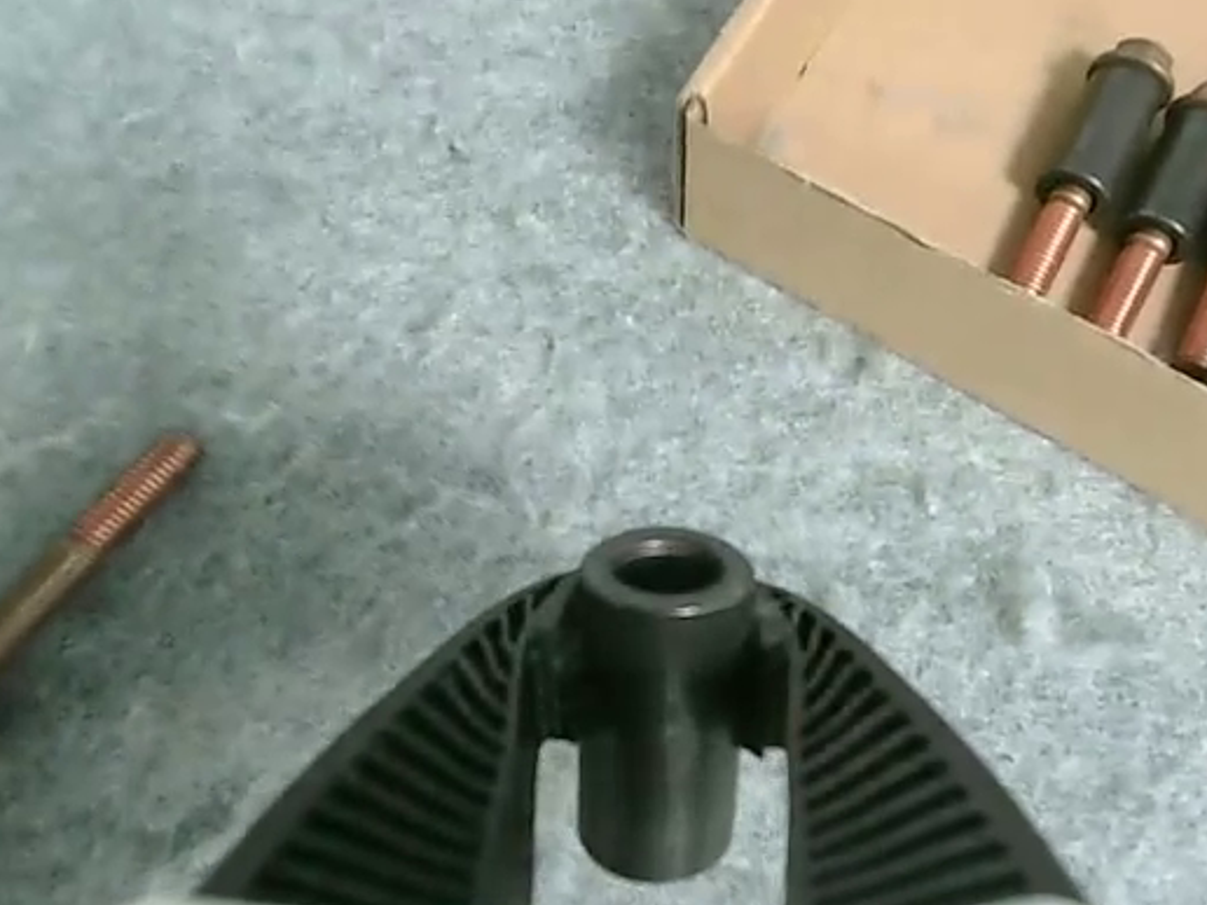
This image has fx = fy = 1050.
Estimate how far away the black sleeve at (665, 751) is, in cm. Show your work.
True size ≈ 4.1 cm
Endpoints: (661, 883), (673, 530)
Apparent size = √((673 - 661)² + (883 - 530)²) = 353 px
Distance from the camera = focal length · true size / apparent size = 1050 · 4.1 / 353 = 12.2 cm
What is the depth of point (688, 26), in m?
0.27
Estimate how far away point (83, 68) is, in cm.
25.3
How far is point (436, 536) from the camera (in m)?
0.22
